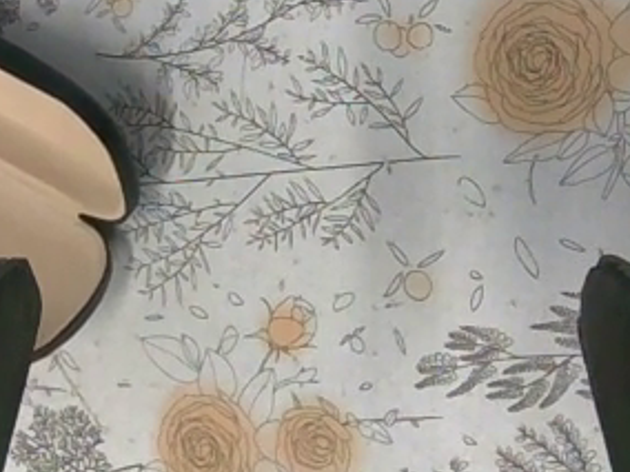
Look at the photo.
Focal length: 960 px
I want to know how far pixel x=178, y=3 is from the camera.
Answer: 32.5 cm from the camera.
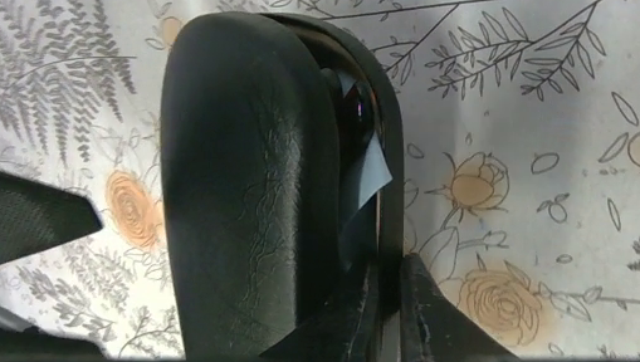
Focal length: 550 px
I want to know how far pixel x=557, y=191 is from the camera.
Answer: 13.7 cm from the camera.
